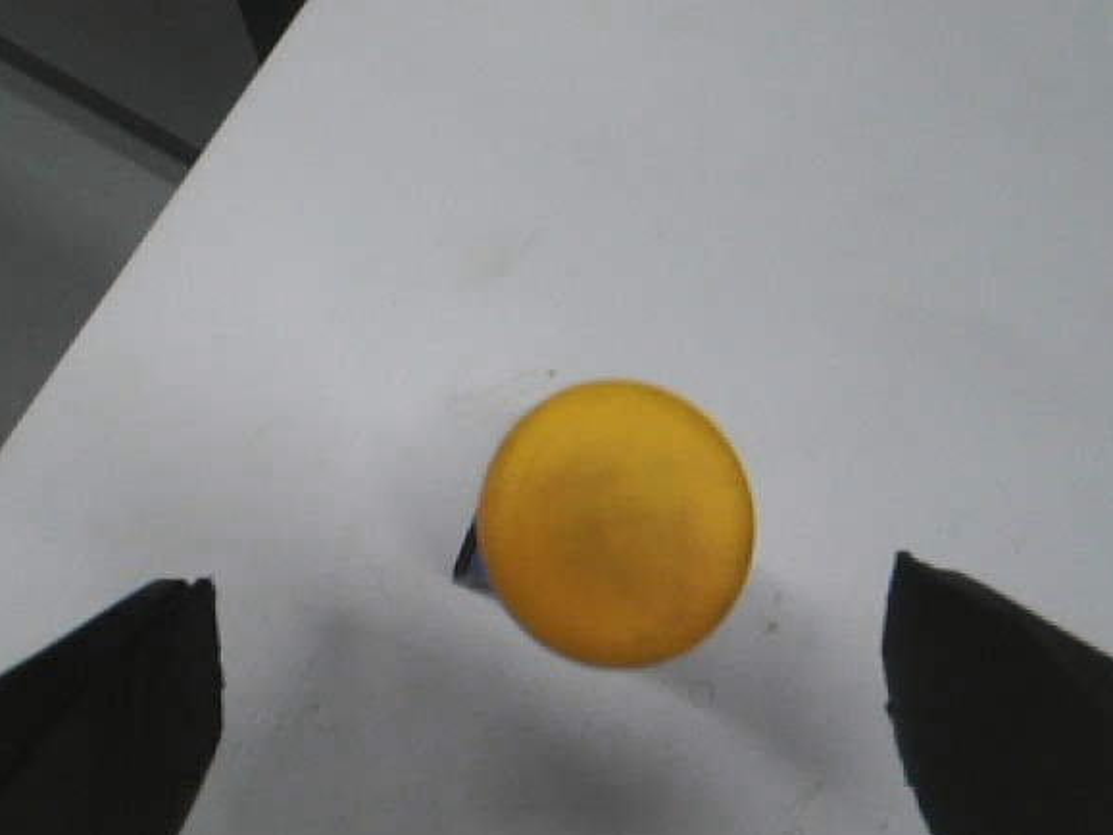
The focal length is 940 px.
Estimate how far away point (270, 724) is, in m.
0.189
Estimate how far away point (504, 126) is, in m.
0.220
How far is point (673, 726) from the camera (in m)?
0.196
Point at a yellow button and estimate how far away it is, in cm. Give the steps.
Location: (616, 514)
Edges: (517, 424), (717, 624)
Size in pixels = sqrt((717 - 517)^2 + (624 - 424)^2) = 283 px
Real size ≈ 3.9 cm
Distance = focal length * real size / size in pixels = 940 * 3.9 / 283 = 13.0 cm
